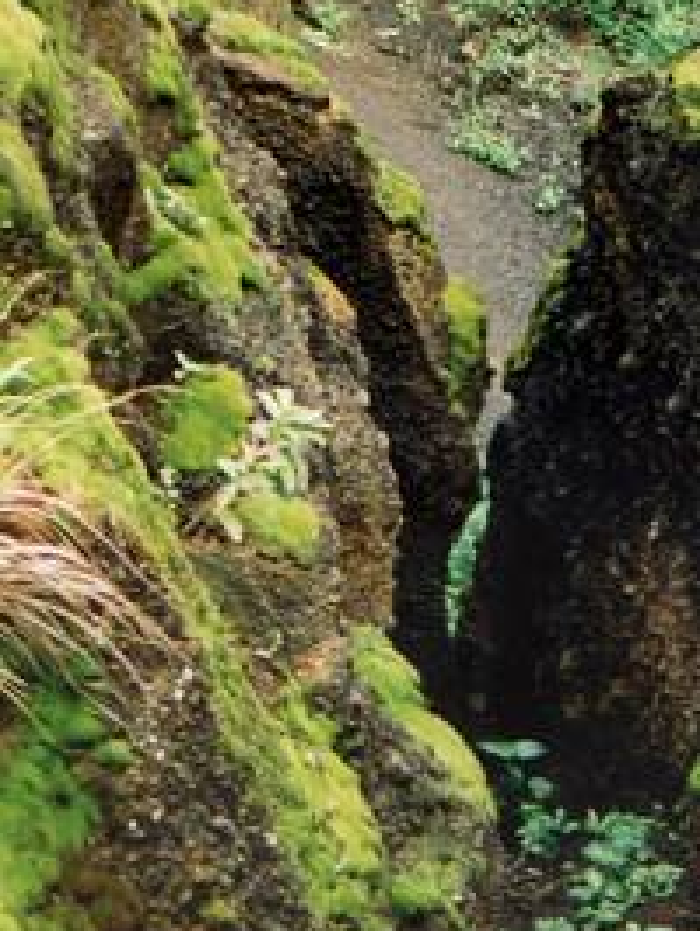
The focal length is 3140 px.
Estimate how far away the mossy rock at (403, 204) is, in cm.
1180.5
